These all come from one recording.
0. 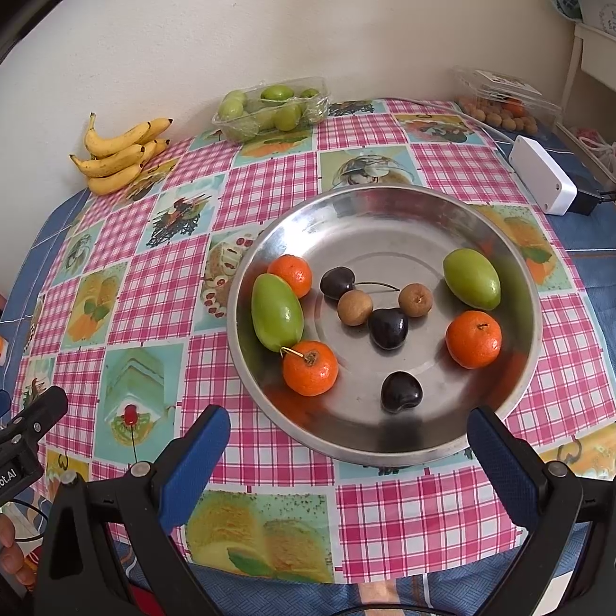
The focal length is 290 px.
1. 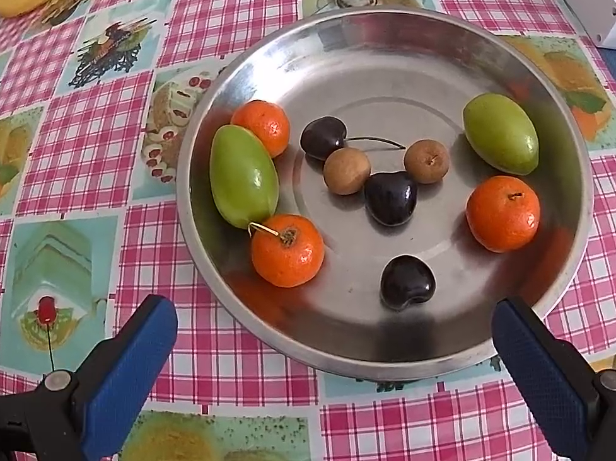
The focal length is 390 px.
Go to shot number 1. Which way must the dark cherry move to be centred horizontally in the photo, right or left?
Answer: left
